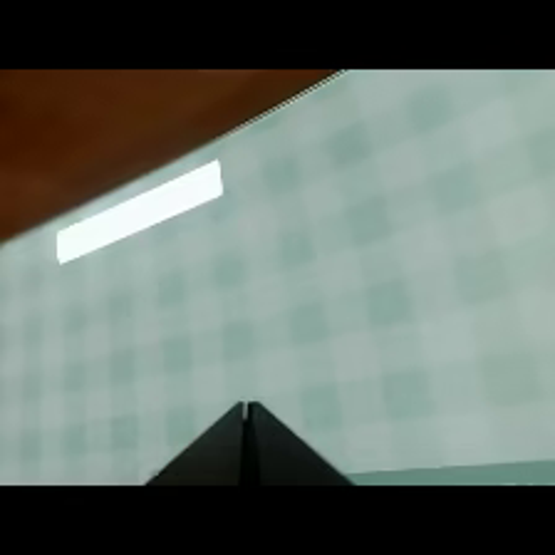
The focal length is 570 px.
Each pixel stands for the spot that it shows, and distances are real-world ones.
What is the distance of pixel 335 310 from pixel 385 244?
7.3 cm

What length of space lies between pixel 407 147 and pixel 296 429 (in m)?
0.271

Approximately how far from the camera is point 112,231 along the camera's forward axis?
0.700 m

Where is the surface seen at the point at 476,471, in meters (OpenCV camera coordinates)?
(0.174, 0.121, 0.420)

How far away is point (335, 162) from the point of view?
21.42 inches

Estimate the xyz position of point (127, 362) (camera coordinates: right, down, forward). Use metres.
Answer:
(-0.128, 0.062, 0.643)

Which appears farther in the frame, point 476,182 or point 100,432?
point 100,432

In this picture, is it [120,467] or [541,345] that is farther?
[120,467]

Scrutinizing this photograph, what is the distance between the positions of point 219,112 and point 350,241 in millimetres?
213

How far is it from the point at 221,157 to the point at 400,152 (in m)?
0.204

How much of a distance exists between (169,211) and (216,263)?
3.92 inches

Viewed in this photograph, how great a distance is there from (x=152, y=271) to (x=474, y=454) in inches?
15.27

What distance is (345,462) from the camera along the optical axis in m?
0.477

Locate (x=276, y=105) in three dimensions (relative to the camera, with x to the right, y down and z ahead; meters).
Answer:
(0.038, -0.217, 0.605)

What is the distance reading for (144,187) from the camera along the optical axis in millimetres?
688

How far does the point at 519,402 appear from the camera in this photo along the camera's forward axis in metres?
0.413

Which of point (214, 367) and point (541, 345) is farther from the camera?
point (214, 367)

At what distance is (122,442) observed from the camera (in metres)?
0.621

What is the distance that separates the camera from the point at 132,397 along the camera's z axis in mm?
629

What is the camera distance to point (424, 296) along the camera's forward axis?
1.539 ft

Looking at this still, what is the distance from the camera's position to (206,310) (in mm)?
594
